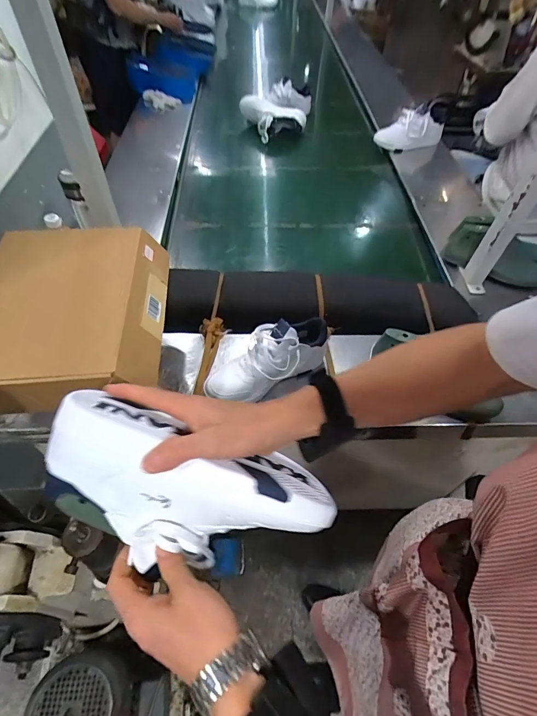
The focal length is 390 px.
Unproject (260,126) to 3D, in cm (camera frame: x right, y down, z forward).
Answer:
(-3.3, -89.1, 149.0)

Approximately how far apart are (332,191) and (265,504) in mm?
1388

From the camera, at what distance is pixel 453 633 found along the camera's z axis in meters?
0.349

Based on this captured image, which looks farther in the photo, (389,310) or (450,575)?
(389,310)

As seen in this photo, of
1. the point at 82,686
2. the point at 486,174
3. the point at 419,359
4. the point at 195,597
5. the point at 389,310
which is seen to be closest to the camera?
the point at 195,597

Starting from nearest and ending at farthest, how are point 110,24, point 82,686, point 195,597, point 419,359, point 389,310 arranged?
point 195,597, point 419,359, point 82,686, point 389,310, point 110,24

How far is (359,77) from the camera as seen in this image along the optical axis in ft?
6.626

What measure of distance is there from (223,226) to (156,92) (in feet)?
3.142

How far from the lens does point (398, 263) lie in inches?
44.90

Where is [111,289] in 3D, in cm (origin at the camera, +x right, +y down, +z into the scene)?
(-27.2, -11.8, 67.2)

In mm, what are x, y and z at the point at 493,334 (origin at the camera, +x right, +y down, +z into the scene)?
(194, -21, 334)

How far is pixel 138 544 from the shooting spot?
355 millimetres

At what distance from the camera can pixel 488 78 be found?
2135 millimetres

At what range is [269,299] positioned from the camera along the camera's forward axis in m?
0.890

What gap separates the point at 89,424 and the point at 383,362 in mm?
276

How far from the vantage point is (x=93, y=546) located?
407 millimetres

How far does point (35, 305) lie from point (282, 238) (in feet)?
2.325

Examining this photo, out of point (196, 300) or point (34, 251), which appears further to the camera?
point (196, 300)

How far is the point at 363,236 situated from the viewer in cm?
114.0

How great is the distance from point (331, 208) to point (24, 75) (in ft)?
3.498

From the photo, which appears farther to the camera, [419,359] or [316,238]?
[316,238]

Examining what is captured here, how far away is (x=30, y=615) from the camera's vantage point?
506 mm

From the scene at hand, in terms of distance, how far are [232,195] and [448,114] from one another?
1.315 meters
